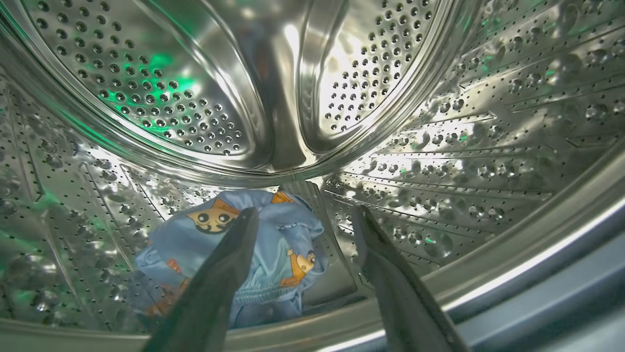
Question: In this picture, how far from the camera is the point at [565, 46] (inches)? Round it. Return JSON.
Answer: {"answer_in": 8}

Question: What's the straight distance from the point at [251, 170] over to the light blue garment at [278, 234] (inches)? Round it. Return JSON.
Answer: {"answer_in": 8}

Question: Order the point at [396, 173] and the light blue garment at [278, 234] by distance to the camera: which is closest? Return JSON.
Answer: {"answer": "light blue garment at [278, 234]"}

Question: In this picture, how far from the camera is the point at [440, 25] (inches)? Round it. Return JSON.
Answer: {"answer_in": 11}

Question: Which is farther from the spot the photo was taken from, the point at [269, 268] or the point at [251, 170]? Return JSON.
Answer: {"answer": "point at [251, 170]"}

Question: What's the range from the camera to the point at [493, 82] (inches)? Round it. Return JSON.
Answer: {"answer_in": 10}

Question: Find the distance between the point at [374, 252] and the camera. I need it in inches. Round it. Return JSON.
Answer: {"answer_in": 3}

